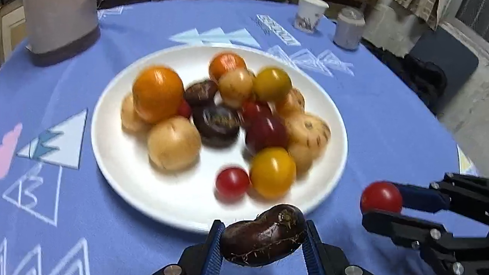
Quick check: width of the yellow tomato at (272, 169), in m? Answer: Best guess: 0.037 m.
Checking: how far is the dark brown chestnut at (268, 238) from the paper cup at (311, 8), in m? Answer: Roughly 0.534 m.
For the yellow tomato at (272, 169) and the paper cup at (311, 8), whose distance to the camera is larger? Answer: My answer is the paper cup.
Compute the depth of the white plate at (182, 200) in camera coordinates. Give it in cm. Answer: 18.0 cm or so.
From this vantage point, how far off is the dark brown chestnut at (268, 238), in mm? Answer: 91 mm, roughly.
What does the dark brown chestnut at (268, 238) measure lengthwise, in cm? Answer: Around 3.9 cm long.
